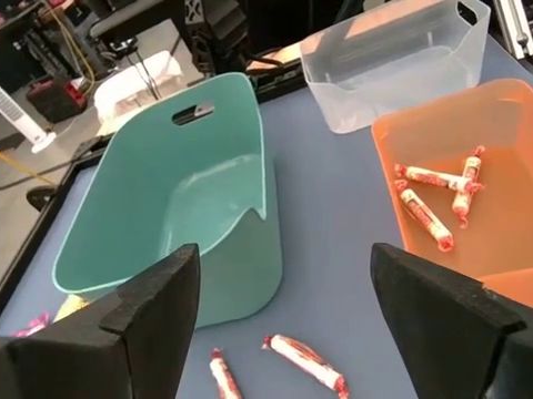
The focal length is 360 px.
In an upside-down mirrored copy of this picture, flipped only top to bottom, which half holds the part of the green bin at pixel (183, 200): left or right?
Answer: left
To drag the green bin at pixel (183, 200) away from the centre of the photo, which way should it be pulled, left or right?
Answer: left
